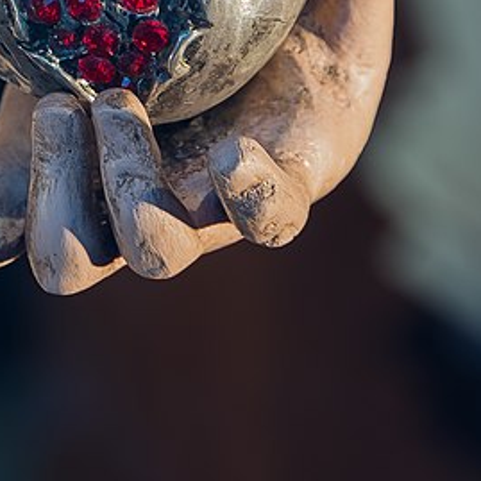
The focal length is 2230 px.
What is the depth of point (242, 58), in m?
0.467
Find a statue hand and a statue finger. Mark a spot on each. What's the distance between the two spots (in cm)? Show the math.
Statue hand: at (183, 165), depth ≈ 50.6 cm
Statue finger: at (67, 202), depth ≈ 47.3 cm
Offset in the image plane ≈ 2.5 cm
Depth offset = 50.6 - 47.3 = 3.3 cm
Straight-line distance = √(offset in the image plane² + depth offset²) = √(2.5² + 3.3²) = 4.1 cm
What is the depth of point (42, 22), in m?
0.458
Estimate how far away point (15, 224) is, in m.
0.501
